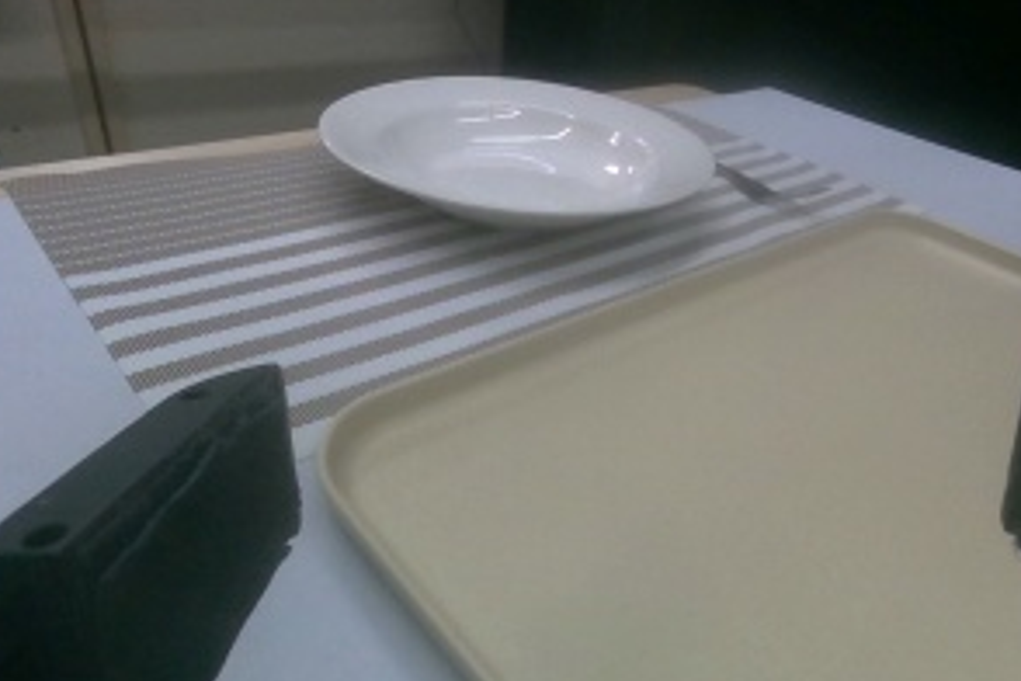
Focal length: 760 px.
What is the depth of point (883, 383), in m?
0.306
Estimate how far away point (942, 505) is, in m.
0.248
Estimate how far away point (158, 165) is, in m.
0.410
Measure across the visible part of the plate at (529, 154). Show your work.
Real size ≈ 20.5 cm
Edges: (323, 139), (714, 165)
Apparent size = √((714 - 323)² + (165 - 139)²) = 392 px
